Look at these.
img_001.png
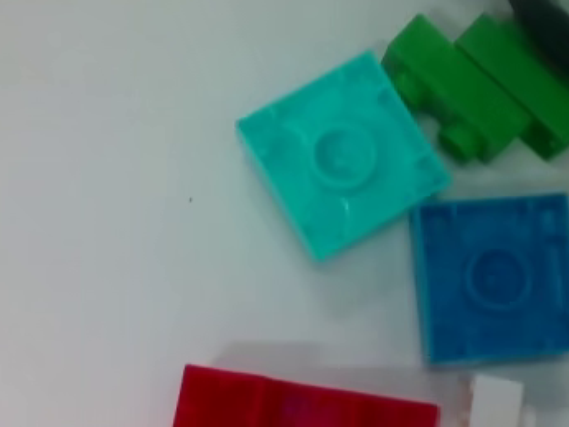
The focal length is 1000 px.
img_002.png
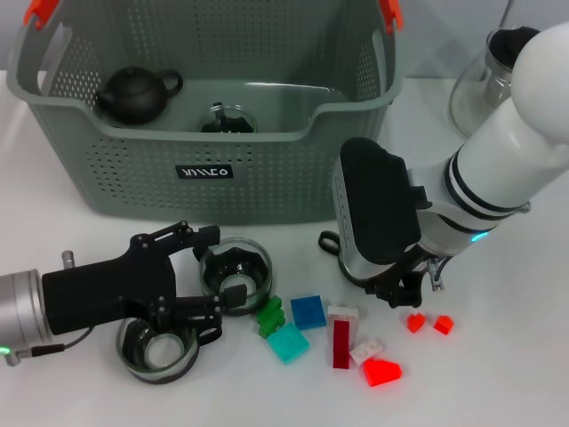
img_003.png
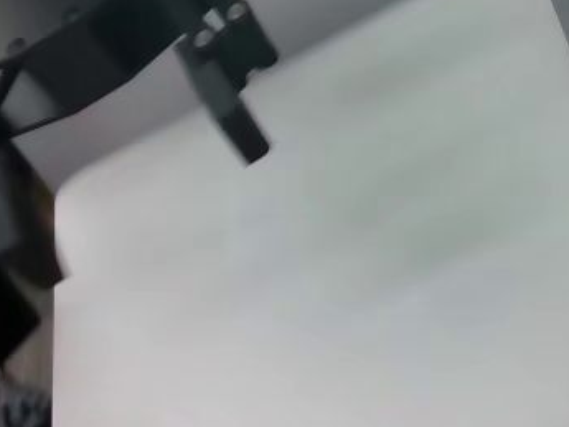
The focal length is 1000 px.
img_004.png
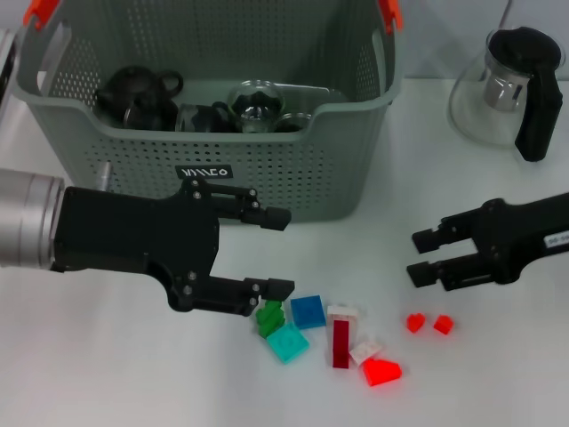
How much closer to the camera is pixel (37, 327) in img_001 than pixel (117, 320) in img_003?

39.1 centimetres

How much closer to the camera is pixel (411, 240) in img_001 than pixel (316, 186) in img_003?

39.7 centimetres

